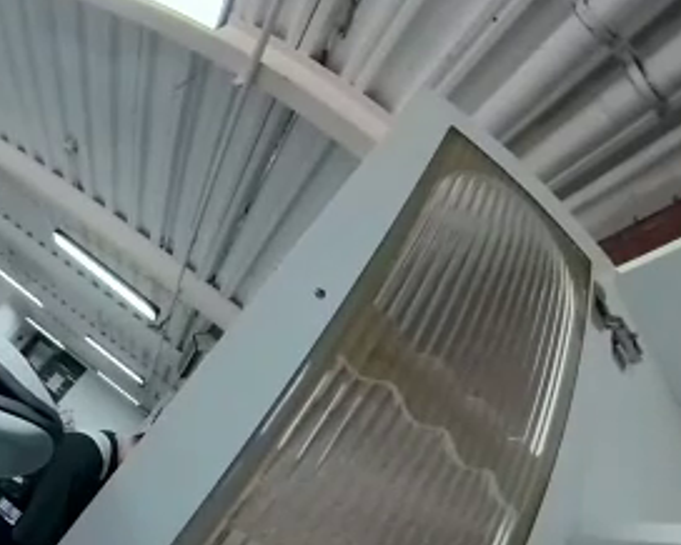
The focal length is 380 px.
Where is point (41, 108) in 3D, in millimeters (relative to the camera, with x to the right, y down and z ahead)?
(-1943, -1347, 2207)

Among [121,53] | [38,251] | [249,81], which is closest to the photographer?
[249,81]

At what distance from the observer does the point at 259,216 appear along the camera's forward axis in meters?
2.22

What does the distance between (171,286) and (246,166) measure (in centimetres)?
132.9

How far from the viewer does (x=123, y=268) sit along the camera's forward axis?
2.97 meters

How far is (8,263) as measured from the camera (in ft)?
10.32

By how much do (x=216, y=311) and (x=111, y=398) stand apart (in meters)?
1.73

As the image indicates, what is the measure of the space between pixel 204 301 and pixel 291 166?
1.49 metres

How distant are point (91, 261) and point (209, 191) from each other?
146.6cm

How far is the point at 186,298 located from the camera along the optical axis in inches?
113.21

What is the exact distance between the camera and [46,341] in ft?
10.95

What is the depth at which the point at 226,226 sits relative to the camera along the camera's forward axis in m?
2.39

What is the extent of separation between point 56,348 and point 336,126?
3847 millimetres

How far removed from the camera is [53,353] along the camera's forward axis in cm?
332.7

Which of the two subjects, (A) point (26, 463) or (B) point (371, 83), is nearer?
(A) point (26, 463)

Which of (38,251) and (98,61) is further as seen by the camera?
(38,251)

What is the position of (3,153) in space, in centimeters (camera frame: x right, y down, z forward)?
(-270.8, -128.5, 254.0)

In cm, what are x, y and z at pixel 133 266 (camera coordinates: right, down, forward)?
(-167.9, -13.3, 291.9)

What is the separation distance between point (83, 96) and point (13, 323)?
281.9 cm

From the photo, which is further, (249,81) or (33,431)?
(249,81)

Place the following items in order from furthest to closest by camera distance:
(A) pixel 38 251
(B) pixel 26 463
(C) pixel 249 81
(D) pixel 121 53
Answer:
1. (A) pixel 38 251
2. (D) pixel 121 53
3. (C) pixel 249 81
4. (B) pixel 26 463

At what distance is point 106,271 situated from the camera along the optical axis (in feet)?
9.36

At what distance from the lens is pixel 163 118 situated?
1.98 meters
